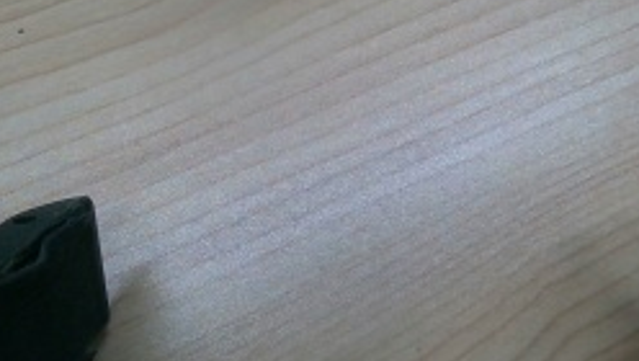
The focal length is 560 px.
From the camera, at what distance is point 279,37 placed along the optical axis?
125 millimetres

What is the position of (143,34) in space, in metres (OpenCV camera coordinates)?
(-0.040, -0.033, 0.125)

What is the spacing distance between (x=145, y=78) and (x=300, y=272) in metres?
0.054

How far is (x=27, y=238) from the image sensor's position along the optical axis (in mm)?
73

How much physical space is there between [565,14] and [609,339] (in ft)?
0.242

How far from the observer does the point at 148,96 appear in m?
0.118

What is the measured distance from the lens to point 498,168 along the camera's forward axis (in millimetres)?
110

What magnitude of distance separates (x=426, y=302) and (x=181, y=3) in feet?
0.283

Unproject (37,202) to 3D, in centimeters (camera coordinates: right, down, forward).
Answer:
(-5.4, 0.4, 10.7)

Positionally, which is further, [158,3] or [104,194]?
[158,3]

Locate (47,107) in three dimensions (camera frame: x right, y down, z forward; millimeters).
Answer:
(-57, -15, 117)

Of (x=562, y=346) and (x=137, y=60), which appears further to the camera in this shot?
(x=137, y=60)

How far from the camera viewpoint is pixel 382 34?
12.6cm

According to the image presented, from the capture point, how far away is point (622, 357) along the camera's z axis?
0.094 metres

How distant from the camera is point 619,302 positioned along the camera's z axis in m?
0.099

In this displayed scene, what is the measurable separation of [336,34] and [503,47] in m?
0.037

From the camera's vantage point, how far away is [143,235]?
104mm

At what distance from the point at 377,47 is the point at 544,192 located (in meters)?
0.047

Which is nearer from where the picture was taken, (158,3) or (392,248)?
(392,248)

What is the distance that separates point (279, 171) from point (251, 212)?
0.010 meters

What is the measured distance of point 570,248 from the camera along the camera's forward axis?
10.3cm
